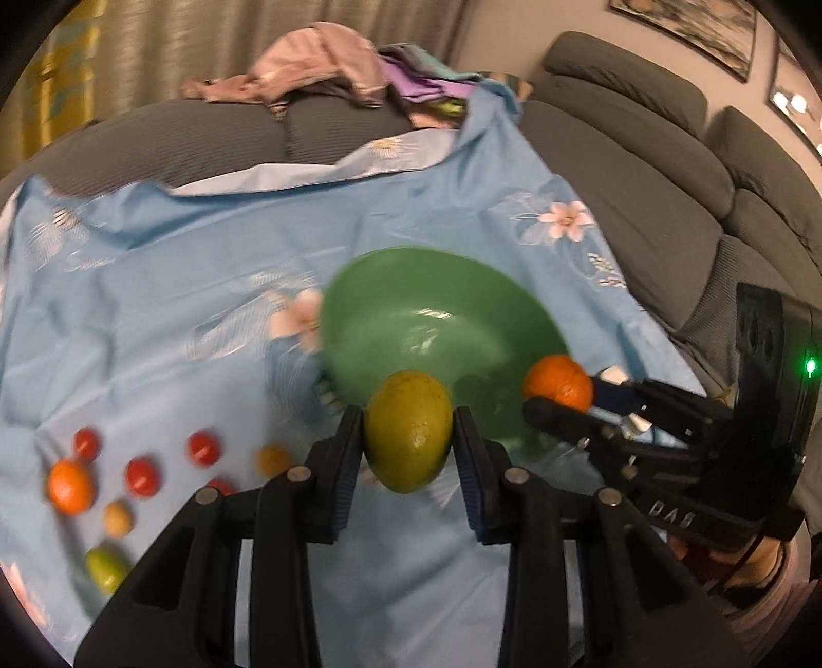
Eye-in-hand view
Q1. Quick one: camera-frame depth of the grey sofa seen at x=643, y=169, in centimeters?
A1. 57.8 cm

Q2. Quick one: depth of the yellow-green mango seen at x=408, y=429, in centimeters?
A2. 10.0 cm

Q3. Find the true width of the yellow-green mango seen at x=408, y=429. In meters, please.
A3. 0.031 m

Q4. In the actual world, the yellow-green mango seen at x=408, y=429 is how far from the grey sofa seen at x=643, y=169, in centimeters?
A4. 90.9 cm

